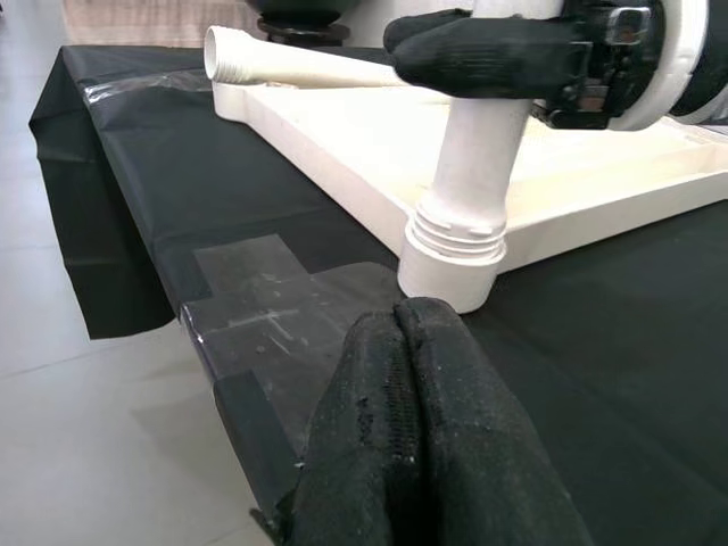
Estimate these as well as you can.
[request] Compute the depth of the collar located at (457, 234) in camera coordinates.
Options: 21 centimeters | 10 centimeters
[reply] 21 centimeters
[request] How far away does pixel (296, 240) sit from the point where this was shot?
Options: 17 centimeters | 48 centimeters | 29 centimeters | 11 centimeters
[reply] 29 centimeters
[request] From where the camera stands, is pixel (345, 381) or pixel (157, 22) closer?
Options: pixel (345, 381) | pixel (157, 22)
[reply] pixel (345, 381)
